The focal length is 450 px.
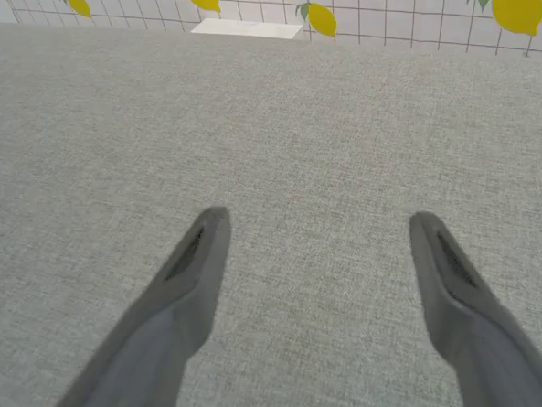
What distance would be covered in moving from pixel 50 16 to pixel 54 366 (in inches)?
44.96

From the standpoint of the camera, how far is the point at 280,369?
15.2 cm

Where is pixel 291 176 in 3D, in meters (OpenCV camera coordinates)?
(0.010, -0.013, 0.216)

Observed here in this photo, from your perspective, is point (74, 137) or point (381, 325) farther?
point (74, 137)

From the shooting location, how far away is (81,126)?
0.894 ft

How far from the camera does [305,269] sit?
17.7 cm

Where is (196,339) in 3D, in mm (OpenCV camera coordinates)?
(-13, 25, 86)

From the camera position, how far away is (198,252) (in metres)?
0.095

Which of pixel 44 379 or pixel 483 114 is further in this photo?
pixel 483 114

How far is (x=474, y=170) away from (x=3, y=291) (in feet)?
0.687

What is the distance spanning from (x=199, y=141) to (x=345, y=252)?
0.108 meters

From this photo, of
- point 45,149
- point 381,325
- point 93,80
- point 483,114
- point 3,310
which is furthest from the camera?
point 93,80

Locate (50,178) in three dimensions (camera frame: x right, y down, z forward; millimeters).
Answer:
(-112, -13, 240)

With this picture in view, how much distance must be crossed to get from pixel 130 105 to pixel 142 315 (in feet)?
0.749

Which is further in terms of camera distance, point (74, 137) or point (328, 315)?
point (74, 137)

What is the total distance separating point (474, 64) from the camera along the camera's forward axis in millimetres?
281

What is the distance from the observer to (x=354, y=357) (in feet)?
0.494

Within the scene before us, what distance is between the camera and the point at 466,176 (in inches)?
7.90

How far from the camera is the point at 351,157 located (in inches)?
8.68

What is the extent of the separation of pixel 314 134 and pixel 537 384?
0.607 ft

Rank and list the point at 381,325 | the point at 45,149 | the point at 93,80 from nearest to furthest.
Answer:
1. the point at 381,325
2. the point at 45,149
3. the point at 93,80

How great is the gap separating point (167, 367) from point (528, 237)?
0.502 feet

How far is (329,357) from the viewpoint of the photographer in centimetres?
15.2
